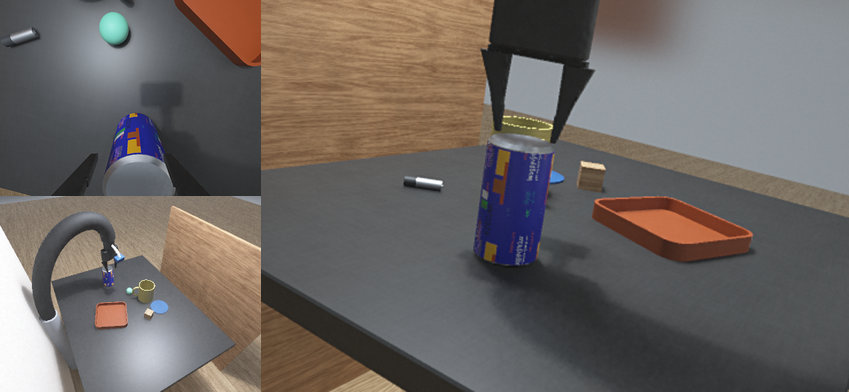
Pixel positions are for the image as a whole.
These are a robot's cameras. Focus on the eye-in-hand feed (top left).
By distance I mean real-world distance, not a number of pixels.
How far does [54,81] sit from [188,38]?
0.221m

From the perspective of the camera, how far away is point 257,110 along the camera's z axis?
229 millimetres

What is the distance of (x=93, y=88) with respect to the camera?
0.740 feet

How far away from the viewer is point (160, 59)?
215mm

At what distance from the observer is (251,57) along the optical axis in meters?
0.209

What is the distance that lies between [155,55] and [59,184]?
11.62 inches

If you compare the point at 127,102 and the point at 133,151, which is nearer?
the point at 133,151

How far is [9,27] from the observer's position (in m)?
0.208

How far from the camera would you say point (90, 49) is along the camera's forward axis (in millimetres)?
213

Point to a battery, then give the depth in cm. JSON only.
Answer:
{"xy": [19, 37], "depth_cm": 19.8}

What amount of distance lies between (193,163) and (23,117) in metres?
0.312

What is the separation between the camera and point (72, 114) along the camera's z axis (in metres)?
0.235

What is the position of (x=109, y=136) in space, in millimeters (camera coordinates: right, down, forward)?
(-37, 67, 242)

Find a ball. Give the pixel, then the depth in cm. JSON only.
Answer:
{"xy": [114, 28], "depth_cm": 17.0}

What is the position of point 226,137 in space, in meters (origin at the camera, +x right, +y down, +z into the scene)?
(0.167, 0.069, 0.240)

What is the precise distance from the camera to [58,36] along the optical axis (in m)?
0.210

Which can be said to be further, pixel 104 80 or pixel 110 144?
pixel 110 144

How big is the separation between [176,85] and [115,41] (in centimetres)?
11.5

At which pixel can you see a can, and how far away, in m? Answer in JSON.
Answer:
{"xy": [136, 161], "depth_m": 0.114}

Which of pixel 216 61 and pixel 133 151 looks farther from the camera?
pixel 216 61
